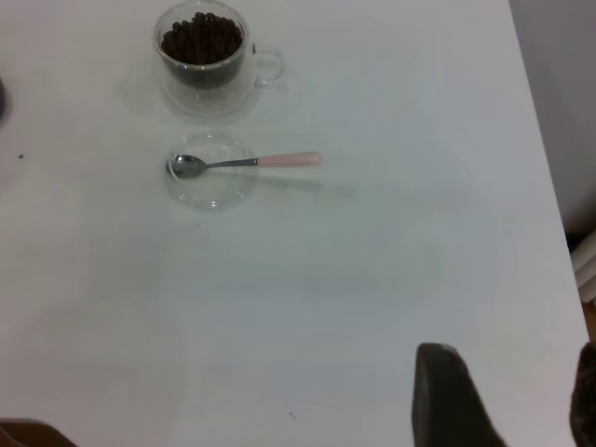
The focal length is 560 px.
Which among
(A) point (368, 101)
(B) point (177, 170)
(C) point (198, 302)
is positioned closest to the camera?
(C) point (198, 302)

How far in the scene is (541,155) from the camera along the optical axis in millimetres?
559

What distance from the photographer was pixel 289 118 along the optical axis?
56.7cm

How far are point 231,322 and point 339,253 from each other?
0.368ft

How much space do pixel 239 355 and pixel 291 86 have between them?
28.5cm

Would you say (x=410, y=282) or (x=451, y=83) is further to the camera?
(x=451, y=83)

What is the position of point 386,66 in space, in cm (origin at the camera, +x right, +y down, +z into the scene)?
(9.9, -17.3, 60.4)

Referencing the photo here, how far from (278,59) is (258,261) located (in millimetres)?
236

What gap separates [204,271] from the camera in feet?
1.598

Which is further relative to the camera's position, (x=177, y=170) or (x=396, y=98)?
(x=396, y=98)

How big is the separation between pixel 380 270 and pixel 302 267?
68 mm

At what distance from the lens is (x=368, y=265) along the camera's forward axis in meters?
0.496

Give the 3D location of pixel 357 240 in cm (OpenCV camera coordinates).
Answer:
(5.7, 1.1, 50.7)

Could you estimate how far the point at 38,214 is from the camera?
50.5cm

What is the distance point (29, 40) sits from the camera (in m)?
0.598

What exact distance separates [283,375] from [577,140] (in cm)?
85.3

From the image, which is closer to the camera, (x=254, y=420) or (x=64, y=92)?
(x=254, y=420)

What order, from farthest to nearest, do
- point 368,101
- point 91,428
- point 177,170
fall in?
1. point 368,101
2. point 177,170
3. point 91,428

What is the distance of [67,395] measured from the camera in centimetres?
43.5

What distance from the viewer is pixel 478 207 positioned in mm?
529

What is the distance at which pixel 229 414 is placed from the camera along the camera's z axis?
43.3 centimetres

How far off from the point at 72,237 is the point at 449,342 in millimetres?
333

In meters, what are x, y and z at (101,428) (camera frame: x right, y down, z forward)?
(-0.143, 0.149, 0.425)
